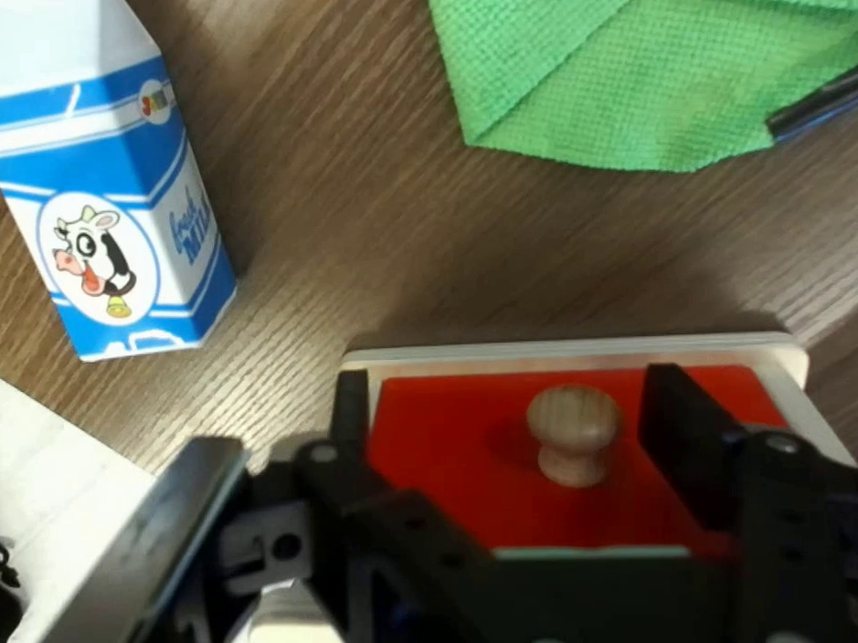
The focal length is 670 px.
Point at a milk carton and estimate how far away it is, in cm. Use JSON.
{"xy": [65, 89], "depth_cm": 16.1}
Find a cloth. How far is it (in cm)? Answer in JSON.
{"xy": [601, 83], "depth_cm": 17.9}
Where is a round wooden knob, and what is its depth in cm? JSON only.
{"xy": [572, 412], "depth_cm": 16.4}
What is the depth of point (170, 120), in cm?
18.8
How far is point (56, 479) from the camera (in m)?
1.312
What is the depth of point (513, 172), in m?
0.198
